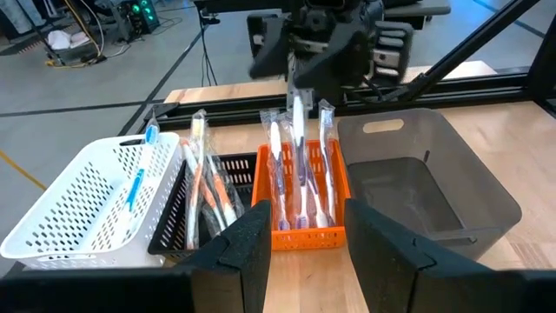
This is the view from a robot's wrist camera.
How far forward of the tool tip is the orange slotted basket at (299,202), along the tool axis?
1) 0.20 m
2) 0.11 m
3) 0.03 m
4) 0.06 m
=> 1) 0.20 m
